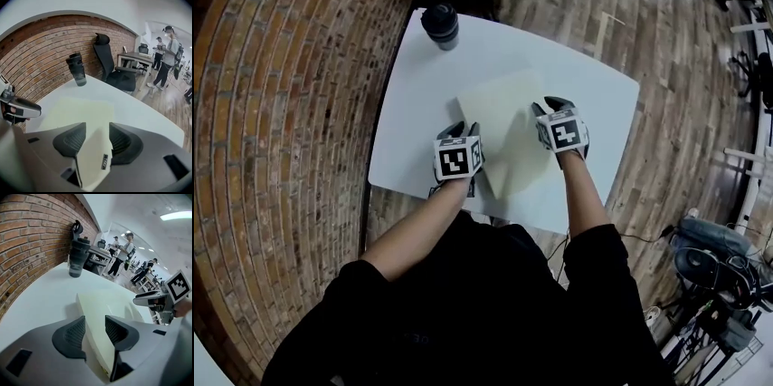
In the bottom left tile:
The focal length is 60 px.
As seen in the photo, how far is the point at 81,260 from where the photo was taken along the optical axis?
0.779ft

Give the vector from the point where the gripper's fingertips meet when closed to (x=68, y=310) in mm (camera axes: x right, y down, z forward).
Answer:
(-102, 20, 72)

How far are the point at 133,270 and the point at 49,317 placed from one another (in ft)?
18.880

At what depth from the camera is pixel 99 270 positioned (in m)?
2.189

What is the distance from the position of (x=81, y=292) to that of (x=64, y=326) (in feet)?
0.646

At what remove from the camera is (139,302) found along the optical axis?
0.569 ft

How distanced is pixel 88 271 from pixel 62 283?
21.1cm

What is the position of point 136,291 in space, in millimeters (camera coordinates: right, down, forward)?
(1885, 103, 2314)

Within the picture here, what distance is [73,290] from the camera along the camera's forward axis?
24.3 centimetres

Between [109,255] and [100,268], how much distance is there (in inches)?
41.39

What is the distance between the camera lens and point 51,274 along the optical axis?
9.72 inches

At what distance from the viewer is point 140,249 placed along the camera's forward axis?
11.034 ft

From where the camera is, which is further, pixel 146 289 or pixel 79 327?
pixel 146 289

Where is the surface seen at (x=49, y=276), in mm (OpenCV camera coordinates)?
(-239, -71, 234)

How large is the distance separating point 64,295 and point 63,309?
0.060 metres

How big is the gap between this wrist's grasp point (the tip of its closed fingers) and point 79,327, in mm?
46

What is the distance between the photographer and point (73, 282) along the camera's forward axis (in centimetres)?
27.4

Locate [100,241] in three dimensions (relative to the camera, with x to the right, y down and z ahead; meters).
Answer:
(0.191, -2.064, 1.983)

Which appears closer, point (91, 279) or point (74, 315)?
point (74, 315)

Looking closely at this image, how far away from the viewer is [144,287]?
2.931 m

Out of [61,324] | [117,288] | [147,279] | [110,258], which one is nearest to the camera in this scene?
[61,324]

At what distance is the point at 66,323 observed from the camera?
68mm

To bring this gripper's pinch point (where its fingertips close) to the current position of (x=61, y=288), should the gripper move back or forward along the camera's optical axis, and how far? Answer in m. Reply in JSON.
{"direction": "forward", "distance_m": 0.113}

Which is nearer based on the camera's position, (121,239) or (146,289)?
(146,289)

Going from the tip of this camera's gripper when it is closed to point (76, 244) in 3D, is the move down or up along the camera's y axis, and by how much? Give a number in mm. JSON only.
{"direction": "up", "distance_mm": 227}

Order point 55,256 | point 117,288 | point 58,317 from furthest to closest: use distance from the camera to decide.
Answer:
1. point 55,256
2. point 117,288
3. point 58,317

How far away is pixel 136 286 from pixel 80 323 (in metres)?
3.580
